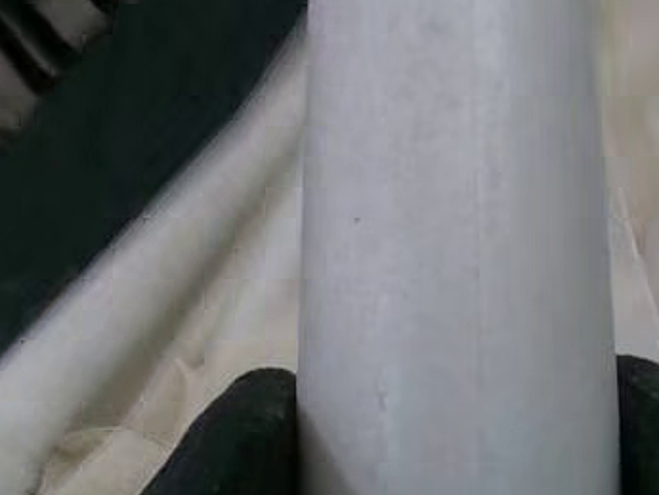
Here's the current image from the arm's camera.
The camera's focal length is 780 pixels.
> please estimate depth for the surface at 339,255
No need to be exact.
around 8 cm
> The surface at 371,427 — depth? No need to be exact.
around 7 cm
> How far into the scene is the surface at 421,0, counting from the camera? No need to be exact.
around 9 cm
> Would you say the surface at 516,58 lies more than 20 cm from where the camera is?
no
> Based on this photo, what's the distance between the surface at 339,255 and the surface at 371,427? No need to be exact.
around 2 cm
> Guess how far the surface at 497,427 is from the lens. No need to be exact.
around 7 cm
> How far back from the lens is the surface at 365,341? No need to be exact.
around 8 cm
